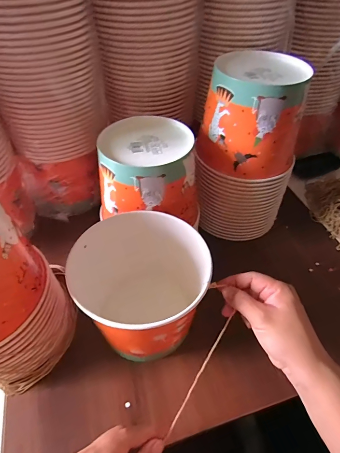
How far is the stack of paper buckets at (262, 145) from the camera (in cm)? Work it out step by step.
Edge pixels: (267, 50), (225, 239)
Physical size ≈ 31.4 cm
Size in the image = √((267 − 225)² + (239 − 50)²) = 194 px
Focal length ≈ 300 px
Depth = focal length × physical size ÷ size in the image = 300 × 31.4 ÷ 194 = 48.6 cm
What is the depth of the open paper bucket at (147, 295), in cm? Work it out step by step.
Edge pixels: (138, 211), (138, 361)
Physical size ≈ 20.3 cm
Size in the image = 361 − 211 = 150 px
Depth = focal length × physical size ÷ size in the image = 300 × 20.3 ÷ 150 = 40.6 cm
